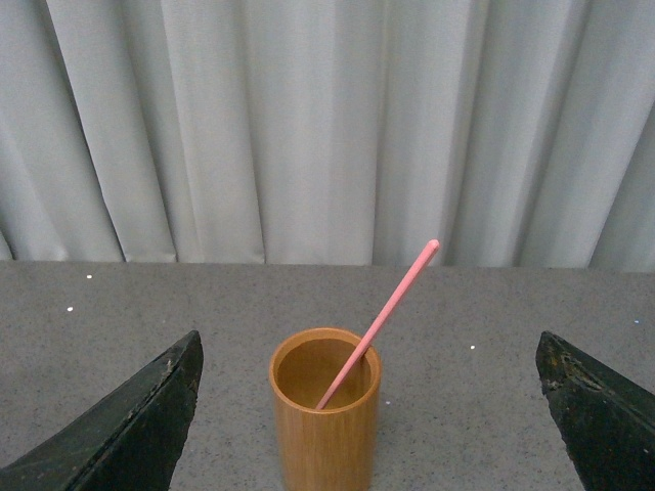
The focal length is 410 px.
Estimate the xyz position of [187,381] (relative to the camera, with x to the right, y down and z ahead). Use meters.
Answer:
(-0.031, 0.029, 0.089)

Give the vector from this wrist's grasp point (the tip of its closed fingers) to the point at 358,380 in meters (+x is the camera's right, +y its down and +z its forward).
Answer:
(0.016, 0.079, 0.217)

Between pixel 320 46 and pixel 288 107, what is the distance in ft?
0.29

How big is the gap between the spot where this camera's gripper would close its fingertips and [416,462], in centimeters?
32.0

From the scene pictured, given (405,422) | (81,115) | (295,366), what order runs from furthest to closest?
(81,115) > (405,422) > (295,366)

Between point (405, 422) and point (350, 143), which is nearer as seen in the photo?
point (405, 422)

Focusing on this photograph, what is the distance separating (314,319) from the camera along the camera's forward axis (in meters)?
0.53

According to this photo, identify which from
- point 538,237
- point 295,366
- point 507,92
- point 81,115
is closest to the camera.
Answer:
point 295,366

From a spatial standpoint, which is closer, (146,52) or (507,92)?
(146,52)

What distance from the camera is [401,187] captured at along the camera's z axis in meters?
0.60

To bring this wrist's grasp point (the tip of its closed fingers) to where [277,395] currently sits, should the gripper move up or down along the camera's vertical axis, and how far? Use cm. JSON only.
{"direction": "down", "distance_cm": 7.4}

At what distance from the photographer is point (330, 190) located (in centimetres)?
57.7

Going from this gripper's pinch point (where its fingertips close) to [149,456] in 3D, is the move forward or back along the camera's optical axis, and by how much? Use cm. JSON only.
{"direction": "back", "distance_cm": 2.4}

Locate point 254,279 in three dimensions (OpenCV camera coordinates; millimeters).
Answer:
(-109, 43, 604)

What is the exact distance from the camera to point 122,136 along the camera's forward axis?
0.53m

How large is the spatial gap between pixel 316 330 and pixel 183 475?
7.09 inches

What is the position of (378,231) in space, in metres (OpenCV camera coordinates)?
(0.080, -0.030, 0.649)

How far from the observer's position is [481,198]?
634mm

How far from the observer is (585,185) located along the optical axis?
59.7 cm

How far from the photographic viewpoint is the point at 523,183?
1.905ft

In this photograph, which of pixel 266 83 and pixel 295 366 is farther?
pixel 266 83

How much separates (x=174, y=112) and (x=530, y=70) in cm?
46.5

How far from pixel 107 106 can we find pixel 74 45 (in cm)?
7.2

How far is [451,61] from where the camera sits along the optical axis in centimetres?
49.7

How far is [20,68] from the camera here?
1.618 ft

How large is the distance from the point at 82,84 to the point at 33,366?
338mm

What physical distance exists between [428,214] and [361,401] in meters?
0.40
